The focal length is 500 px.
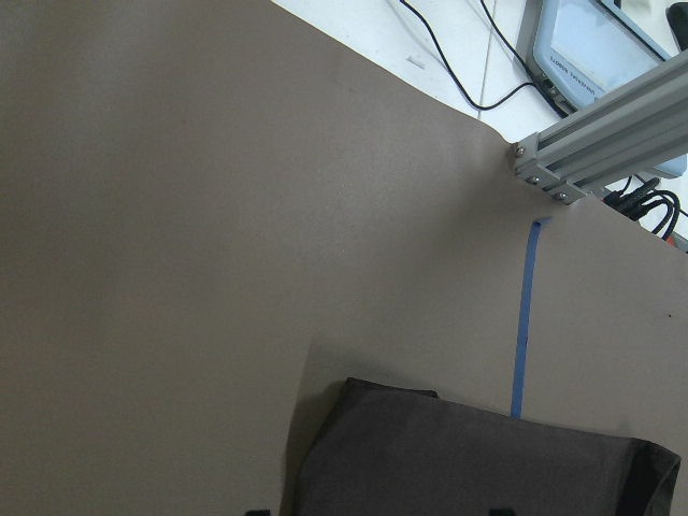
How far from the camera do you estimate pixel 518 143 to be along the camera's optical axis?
0.416 m

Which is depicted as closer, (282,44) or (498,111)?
(282,44)

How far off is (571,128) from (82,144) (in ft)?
1.080

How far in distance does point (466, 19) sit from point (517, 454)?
50.0 cm

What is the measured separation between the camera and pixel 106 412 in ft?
0.782

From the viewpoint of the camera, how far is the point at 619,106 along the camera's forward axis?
341mm

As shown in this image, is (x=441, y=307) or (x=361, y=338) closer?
(x=361, y=338)

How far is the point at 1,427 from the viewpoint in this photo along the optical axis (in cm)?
21.8

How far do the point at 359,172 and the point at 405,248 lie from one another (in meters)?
0.061

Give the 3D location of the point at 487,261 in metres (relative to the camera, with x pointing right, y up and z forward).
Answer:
(0.109, -0.001, 0.380)

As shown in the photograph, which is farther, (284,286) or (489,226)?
(489,226)

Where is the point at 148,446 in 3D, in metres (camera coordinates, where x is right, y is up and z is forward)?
(-0.095, -0.090, 0.243)

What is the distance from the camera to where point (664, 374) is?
0.452m

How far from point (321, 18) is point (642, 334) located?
16.81 inches

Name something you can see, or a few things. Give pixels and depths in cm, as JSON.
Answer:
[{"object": "cloth", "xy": [473, 462], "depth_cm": 32.9}, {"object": "aluminium post", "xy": [590, 141], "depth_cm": 35.7}]

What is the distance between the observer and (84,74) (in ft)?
0.890

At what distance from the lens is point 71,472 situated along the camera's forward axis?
226 millimetres

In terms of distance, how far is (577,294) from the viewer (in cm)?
42.1
